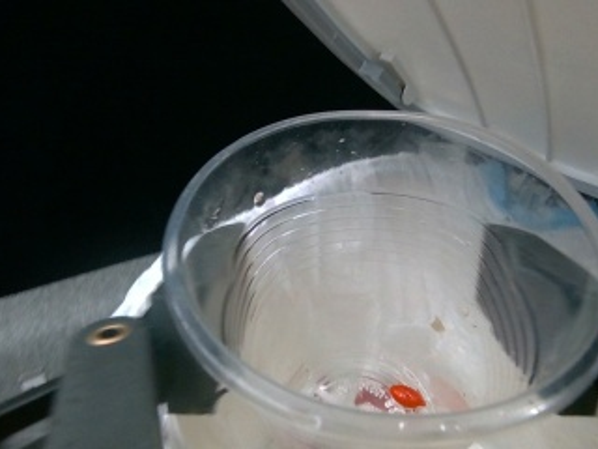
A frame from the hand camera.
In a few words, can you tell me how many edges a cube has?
Twelve edges
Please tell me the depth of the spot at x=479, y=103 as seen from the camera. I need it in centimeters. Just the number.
17.5
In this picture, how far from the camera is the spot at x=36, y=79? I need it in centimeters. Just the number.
81.4
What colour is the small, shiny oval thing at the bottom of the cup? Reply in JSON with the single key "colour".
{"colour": "red-orange"}
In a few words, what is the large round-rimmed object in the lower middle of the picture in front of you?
A clear disposable cup
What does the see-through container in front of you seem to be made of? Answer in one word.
Plastic
